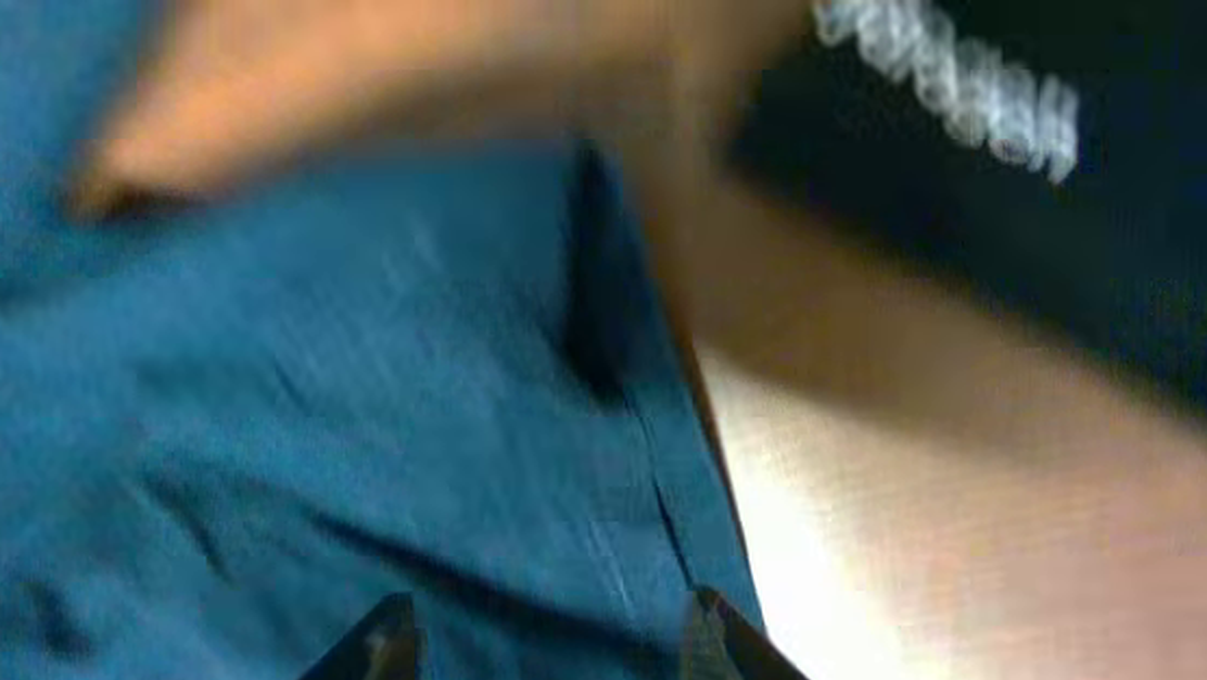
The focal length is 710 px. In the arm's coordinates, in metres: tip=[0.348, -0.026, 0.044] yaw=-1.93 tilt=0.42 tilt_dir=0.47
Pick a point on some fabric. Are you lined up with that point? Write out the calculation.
Fabric: at (281, 405)
Spot straight below the gripper: (633, 517)
Error right in the image ≈ -0.087 m
Error up in the image ≈ 0.019 m
Image right, in the arm's axes = (cos(yaw), sin(yaw)) = (cos(-1.93), sin(-1.93)) = (-0.352, -0.936)
Image up, in the arm's axes = (-sin(yaw), cos(yaw)) = (0.936, -0.352)
Move = error right × image right + error up × image up = -0.087 × (-0.352, -0.936) + 0.019 × (0.936, -0.352) = (0.048, 0.075) m
Target = tip + move = (0.348, -0.026) + (0.048, 0.075) = (0.396, 0.049) m
Length of the move = √(0.048² + 0.075²) = 0.089 m
Lined up (within 0.02 m)? 0.089 ≥ 0.02, so no
